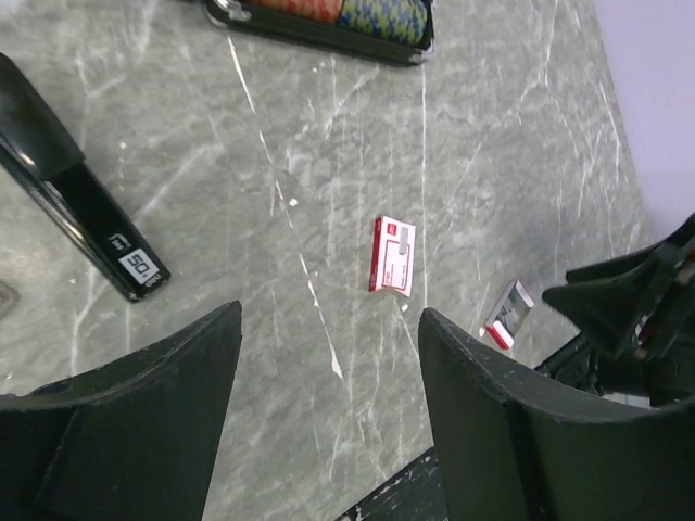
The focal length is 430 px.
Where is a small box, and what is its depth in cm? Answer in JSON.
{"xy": [394, 236], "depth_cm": 38.3}
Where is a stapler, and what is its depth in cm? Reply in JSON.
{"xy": [39, 154], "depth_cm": 20.6}
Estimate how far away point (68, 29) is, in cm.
27.3
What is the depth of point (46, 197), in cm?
24.9
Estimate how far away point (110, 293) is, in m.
0.273
